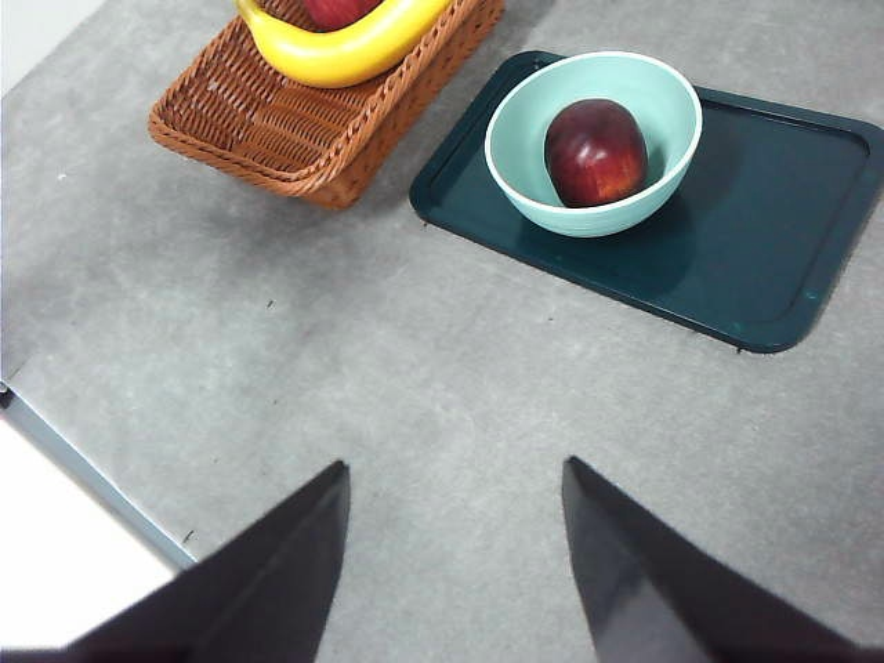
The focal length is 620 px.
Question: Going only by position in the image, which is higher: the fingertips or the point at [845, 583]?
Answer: the fingertips

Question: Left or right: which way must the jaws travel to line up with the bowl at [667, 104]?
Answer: right

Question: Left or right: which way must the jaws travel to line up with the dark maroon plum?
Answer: right

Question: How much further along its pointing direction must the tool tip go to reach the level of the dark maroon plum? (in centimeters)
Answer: 25.5 centimetres

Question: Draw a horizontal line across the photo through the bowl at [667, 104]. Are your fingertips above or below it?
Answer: below

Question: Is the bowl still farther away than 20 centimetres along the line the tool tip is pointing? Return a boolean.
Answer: true

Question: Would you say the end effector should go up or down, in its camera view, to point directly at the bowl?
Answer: up

